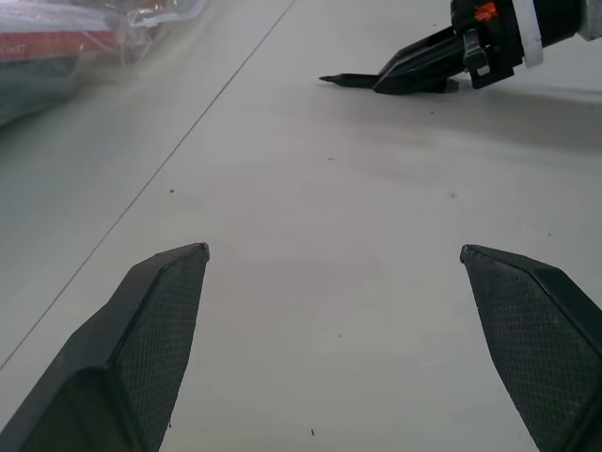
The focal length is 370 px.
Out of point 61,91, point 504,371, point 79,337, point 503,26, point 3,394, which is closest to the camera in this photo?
point 79,337

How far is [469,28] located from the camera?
0.241 metres

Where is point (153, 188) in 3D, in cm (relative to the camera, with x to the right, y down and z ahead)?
(-10.1, -2.6, 25.4)

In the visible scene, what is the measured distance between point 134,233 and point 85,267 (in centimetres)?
3.4

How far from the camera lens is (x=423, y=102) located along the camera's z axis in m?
0.291

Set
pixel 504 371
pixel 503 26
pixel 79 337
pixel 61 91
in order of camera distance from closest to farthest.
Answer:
pixel 79 337
pixel 504 371
pixel 503 26
pixel 61 91

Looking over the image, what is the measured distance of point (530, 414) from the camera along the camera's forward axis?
7.3 cm

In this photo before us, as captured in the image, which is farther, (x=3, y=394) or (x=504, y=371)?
(x=3, y=394)

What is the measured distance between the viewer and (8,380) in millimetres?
177

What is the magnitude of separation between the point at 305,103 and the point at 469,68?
0.124 metres

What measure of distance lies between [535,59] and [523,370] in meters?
0.236

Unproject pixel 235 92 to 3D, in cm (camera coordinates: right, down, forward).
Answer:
(-5.7, -11.7, 32.3)

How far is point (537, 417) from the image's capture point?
71 mm

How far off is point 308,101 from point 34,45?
196mm

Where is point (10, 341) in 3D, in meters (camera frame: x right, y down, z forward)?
(-0.151, 0.059, 0.190)

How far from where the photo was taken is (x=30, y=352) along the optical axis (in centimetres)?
18.5

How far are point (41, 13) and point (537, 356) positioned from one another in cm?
35.2

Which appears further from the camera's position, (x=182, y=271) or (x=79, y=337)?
(x=182, y=271)

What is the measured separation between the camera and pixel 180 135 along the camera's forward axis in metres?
0.290

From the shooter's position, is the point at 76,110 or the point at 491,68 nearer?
the point at 491,68

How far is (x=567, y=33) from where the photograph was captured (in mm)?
233

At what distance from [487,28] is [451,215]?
0.126m

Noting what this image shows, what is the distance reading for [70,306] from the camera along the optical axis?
0.656ft
